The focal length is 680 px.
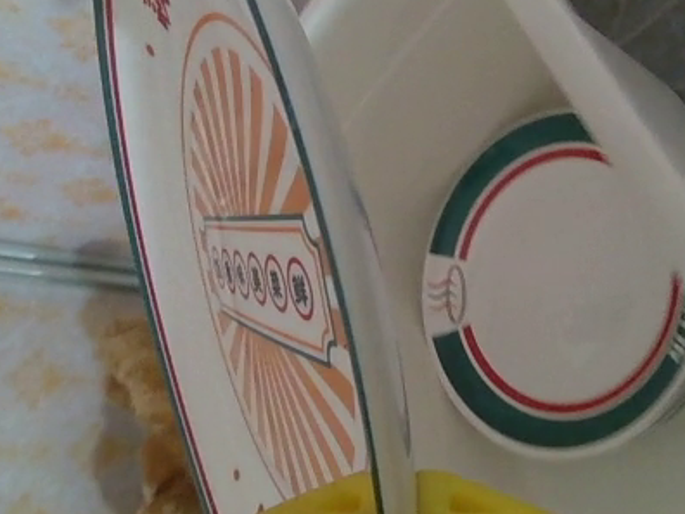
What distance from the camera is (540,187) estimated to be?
37.2cm

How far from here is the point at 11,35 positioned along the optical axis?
0.451 meters

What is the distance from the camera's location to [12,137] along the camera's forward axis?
1.829ft

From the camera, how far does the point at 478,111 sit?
14.65 inches

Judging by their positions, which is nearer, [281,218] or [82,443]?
[281,218]

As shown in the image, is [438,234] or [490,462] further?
[438,234]

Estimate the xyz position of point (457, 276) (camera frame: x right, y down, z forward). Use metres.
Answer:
(0.070, 0.011, 0.406)

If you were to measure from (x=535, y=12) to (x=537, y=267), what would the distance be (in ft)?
0.635

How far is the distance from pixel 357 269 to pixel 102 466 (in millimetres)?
741

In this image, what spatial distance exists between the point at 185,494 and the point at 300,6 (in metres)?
0.383

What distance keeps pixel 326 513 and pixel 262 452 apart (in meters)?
0.089

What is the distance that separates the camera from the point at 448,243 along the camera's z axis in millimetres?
410

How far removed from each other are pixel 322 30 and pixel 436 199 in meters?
0.144

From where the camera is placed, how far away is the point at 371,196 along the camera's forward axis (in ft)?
1.319

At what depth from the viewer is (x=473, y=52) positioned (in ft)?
1.097

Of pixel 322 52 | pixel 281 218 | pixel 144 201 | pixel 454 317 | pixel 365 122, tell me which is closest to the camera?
pixel 281 218

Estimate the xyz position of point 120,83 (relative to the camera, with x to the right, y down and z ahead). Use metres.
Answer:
(-0.058, -0.046, 0.185)

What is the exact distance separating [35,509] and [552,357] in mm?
554

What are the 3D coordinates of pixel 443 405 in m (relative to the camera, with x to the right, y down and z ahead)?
(0.059, 0.085, 0.385)

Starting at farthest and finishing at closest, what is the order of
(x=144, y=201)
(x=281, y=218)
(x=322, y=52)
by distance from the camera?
(x=322, y=52)
(x=144, y=201)
(x=281, y=218)

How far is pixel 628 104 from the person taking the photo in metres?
0.168

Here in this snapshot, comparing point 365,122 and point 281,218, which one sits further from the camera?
point 365,122

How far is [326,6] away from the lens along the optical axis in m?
0.304
